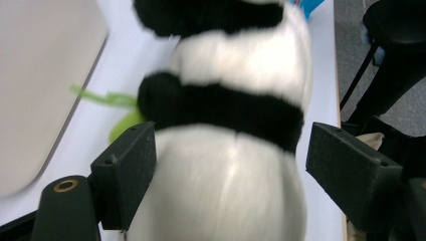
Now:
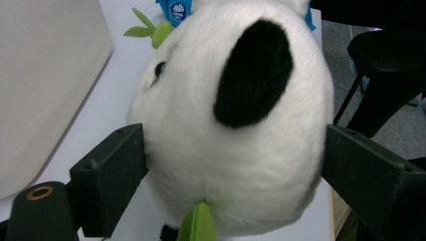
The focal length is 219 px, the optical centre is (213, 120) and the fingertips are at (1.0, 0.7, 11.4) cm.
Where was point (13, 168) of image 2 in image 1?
[16, 164]
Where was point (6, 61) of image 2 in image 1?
out of view
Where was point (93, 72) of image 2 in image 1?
[89, 60]
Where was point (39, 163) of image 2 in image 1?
[42, 157]
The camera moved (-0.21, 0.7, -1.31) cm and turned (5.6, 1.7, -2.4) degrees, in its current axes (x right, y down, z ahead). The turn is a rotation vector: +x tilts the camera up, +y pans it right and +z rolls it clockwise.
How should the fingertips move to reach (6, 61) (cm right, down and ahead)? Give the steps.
In image 1: out of view, so can't triangulate
Depth by eye ≈ 16.4 cm
Right of the camera = (x - centre x) × depth / focal length = (6 - 213) × 16.4 / 219 = -15.5 cm
Down from the camera = (y - centre y) × depth / focal length = (61 - 120) × 16.4 / 219 = -4.4 cm
From the fingertips = (right, down, depth) - fingertips = (-15.5, -4.4, 16.4) - (1.0, 0.7, 11.4) = (-16.5, -5.1, 5.0) cm
Between the fingers? no
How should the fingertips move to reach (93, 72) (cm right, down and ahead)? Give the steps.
In image 1: (89, 60)
Lens distortion: small
With the camera's turn undone = (89, 60) rotated by (-5.6, -1.7, 2.4) degrees = (85, 76)
Shift in x = 85 - 93 = -8 px, too small to triangulate
Depth by eye ≈ 28.1 cm
Right of the camera = (x - centre x) × depth / focal length = (93 - 213) × 28.1 / 219 = -15.4 cm
Down from the camera = (y - centre y) × depth / focal length = (72 - 120) × 28.1 / 219 = -6.2 cm
From the fingertips = (right, down, depth) - fingertips = (-15.4, -6.2, 28.1) - (1.0, 0.7, 11.4) = (-16.4, -6.9, 16.7) cm
Between the fingers? no
